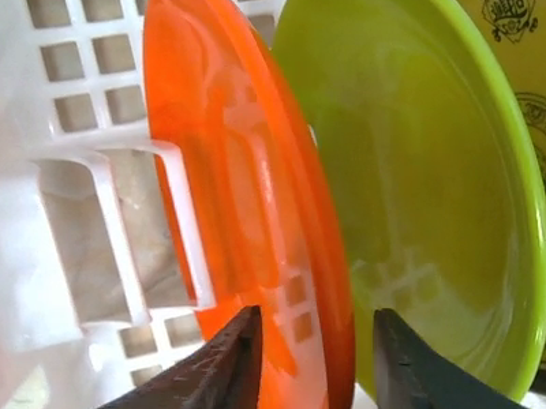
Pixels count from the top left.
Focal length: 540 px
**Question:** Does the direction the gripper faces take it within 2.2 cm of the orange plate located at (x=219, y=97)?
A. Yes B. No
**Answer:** B

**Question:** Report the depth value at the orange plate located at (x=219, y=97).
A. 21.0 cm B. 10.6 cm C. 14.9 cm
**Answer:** C

